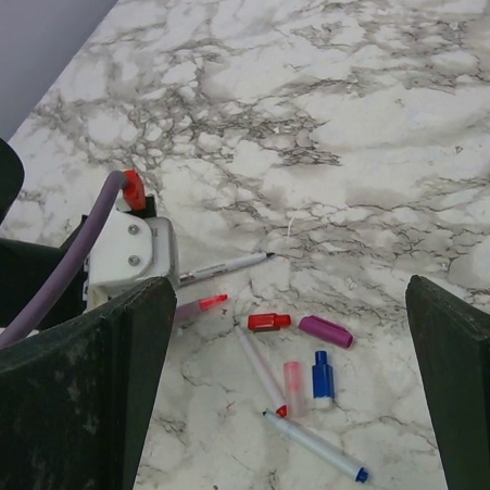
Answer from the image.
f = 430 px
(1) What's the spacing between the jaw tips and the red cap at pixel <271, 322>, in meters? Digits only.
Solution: 0.197
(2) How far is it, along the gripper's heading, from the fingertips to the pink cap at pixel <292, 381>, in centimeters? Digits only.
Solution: 3.7
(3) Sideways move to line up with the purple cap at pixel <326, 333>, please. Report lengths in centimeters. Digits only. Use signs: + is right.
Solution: +2.3
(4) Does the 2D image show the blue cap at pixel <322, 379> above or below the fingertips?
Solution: Below.
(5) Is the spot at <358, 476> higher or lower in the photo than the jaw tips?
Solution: Lower.
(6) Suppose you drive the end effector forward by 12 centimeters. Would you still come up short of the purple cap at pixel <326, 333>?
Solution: No.
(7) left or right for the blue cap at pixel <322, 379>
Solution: right
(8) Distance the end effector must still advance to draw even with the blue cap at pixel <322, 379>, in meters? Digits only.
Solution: 0.035
